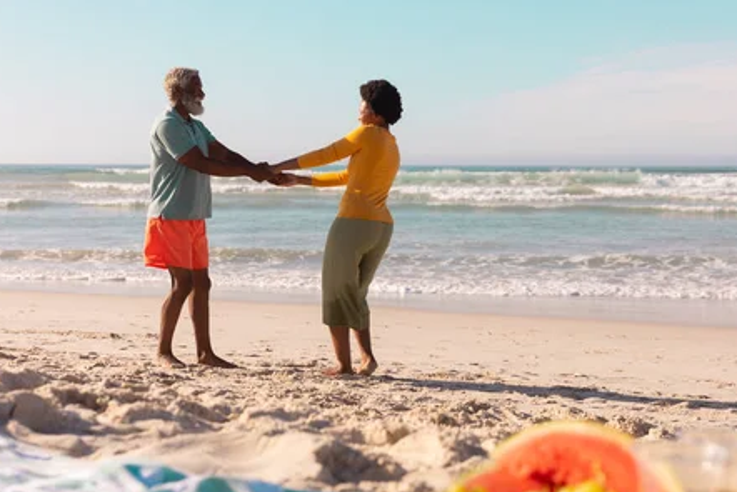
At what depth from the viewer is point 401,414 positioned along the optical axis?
16.1 ft

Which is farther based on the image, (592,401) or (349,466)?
(592,401)

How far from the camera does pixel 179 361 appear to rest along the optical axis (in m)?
6.50

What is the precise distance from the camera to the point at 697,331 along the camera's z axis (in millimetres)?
8902

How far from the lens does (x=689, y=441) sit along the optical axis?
92.4 inches

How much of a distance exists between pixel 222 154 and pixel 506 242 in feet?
34.8

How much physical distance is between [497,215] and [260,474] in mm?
19575

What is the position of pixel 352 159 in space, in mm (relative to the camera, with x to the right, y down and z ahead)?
(-100, -546, 6044)

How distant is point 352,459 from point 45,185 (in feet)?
115

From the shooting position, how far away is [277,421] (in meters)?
4.33

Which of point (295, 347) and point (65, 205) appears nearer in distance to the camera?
point (295, 347)

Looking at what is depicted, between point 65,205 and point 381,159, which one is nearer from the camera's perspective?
point 381,159

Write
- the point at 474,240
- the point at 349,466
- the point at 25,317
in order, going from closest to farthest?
1. the point at 349,466
2. the point at 25,317
3. the point at 474,240

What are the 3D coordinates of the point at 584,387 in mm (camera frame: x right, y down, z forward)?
(1467, 963, 6548)

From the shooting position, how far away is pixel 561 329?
8.92 meters

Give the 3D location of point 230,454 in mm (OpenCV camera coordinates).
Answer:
(-547, 828, 3833)

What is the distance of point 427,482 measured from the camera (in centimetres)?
348

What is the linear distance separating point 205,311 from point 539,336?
3.46 m

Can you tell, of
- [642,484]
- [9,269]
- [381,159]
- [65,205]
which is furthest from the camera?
[65,205]

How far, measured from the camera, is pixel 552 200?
89.7 feet

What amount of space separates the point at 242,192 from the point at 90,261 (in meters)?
16.3

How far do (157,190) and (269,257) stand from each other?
8209 millimetres

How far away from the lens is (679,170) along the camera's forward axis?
6210 cm
